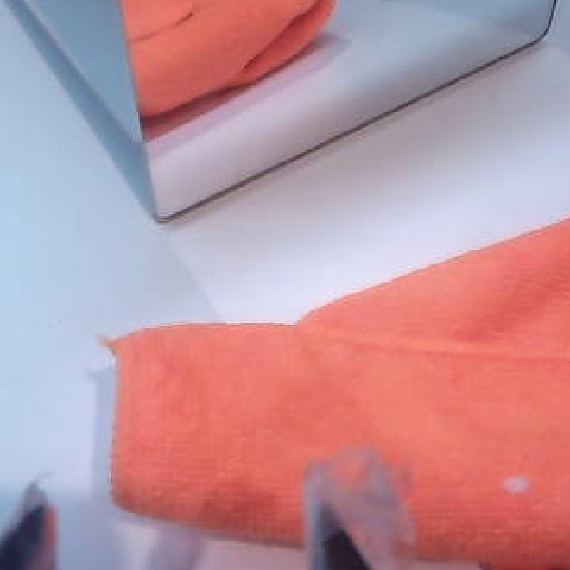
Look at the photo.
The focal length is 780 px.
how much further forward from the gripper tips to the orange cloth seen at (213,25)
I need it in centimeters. 16.1 centimeters
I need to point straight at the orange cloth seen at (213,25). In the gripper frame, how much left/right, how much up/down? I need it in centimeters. Left: 0.5 centimeters and up: 2.0 centimeters
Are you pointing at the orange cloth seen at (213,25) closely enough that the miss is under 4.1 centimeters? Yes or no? Yes
